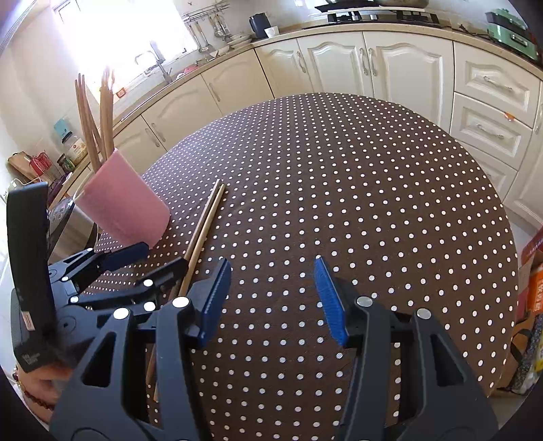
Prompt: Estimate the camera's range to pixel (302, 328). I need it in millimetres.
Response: 115 millimetres

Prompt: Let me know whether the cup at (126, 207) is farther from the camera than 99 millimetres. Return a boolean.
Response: true

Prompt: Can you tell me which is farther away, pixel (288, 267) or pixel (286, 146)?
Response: pixel (286, 146)

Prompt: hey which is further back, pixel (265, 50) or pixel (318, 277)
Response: pixel (265, 50)

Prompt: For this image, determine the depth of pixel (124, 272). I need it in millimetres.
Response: 209 millimetres

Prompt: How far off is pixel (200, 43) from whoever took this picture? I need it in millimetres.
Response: 1248 millimetres

